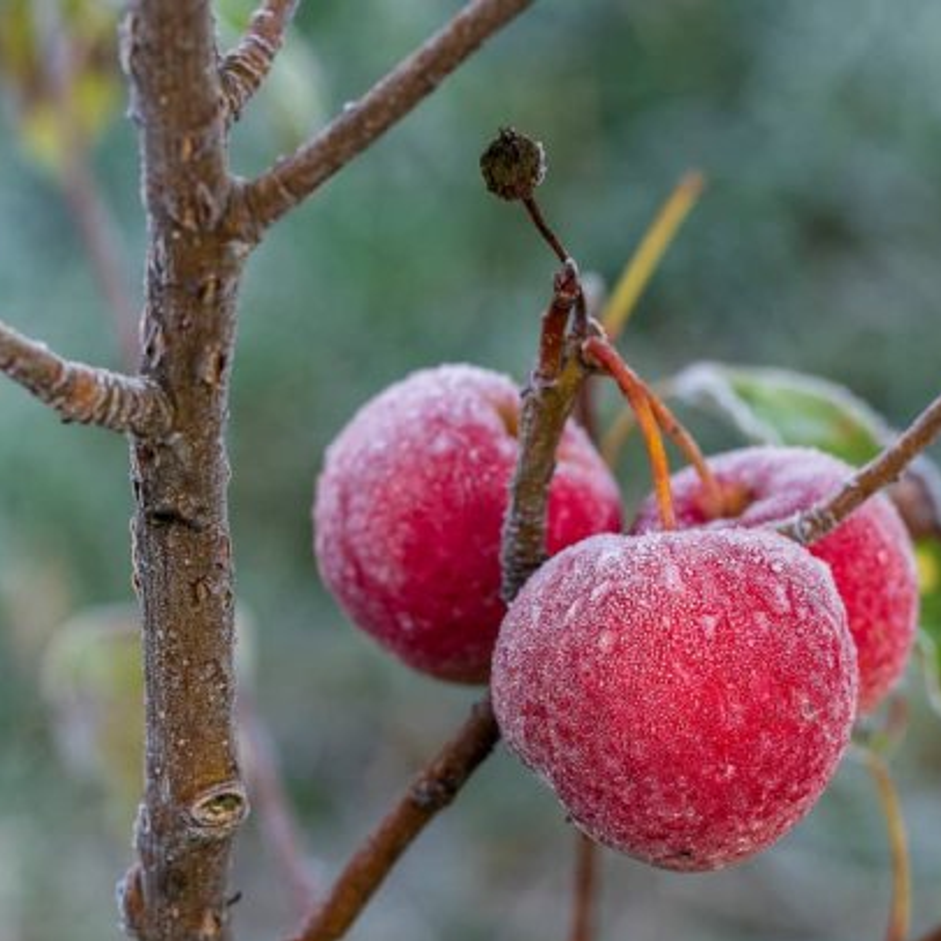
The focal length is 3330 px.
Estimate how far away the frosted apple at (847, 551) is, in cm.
33.9
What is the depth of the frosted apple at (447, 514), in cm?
34.4
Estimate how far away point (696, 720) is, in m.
0.310
